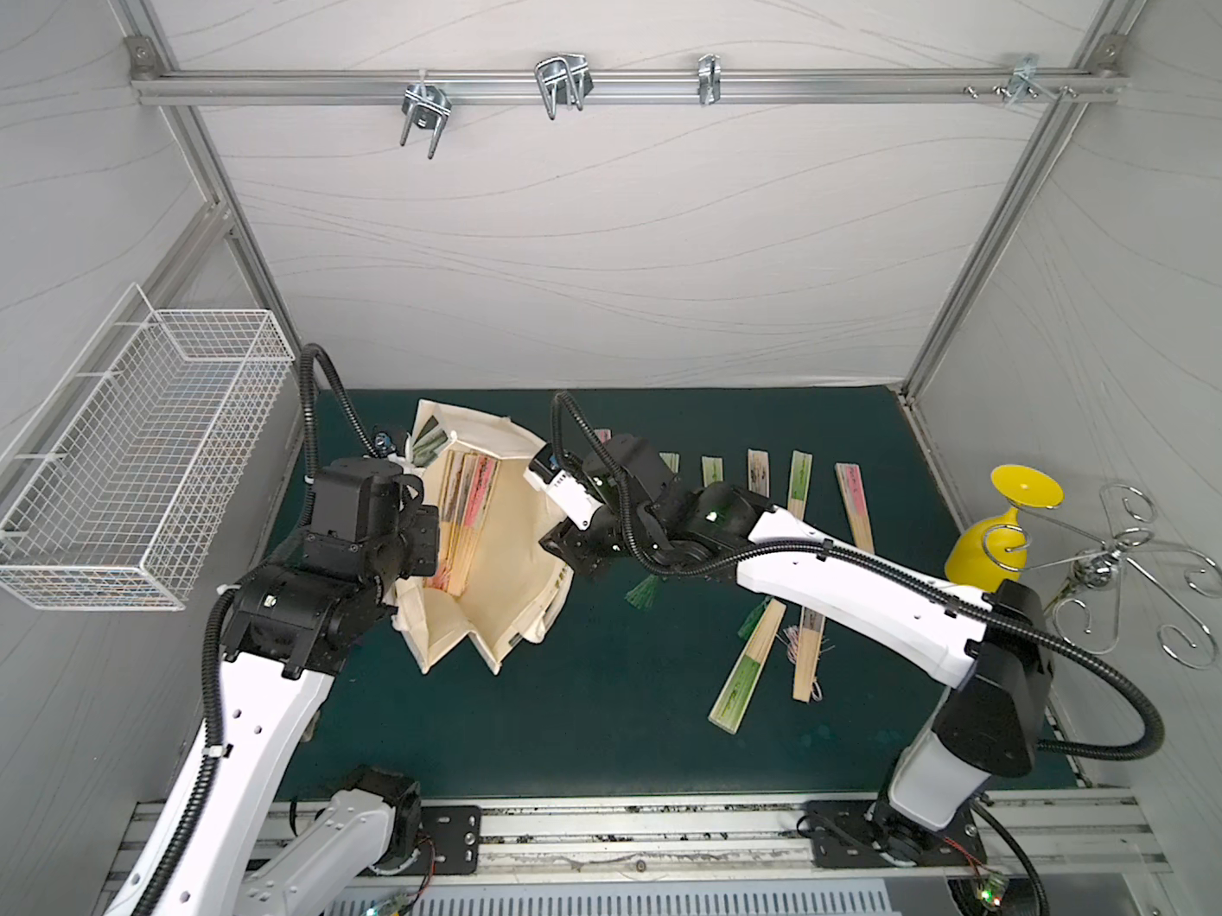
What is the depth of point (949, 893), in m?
0.722
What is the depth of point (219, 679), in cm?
42.4
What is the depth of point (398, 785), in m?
0.668
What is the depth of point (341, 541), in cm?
48.9
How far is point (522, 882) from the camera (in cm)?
72.7
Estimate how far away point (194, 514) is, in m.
0.623
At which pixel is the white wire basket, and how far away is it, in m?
(197, 394), 0.792 m
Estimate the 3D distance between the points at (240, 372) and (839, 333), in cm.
99.4
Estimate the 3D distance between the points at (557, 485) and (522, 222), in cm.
51.4
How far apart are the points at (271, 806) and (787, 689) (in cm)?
66.3
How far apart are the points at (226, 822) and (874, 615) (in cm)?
45.6
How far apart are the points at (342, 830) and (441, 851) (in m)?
0.205
